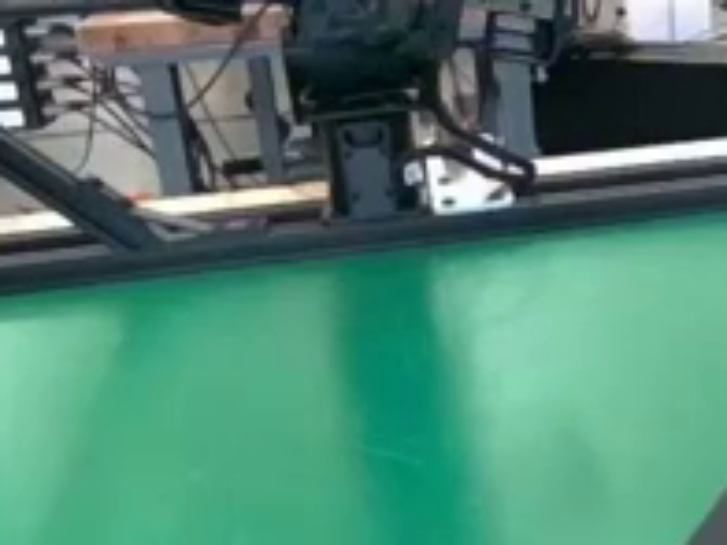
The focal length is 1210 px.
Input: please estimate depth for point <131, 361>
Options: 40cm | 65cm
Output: 65cm
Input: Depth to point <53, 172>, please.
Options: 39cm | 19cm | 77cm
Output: 77cm
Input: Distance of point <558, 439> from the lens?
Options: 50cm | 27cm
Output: 50cm
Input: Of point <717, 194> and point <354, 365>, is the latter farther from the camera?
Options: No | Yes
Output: No
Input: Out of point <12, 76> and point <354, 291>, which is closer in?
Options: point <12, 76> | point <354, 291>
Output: point <354, 291>
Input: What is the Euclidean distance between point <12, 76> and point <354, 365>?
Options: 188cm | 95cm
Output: 188cm
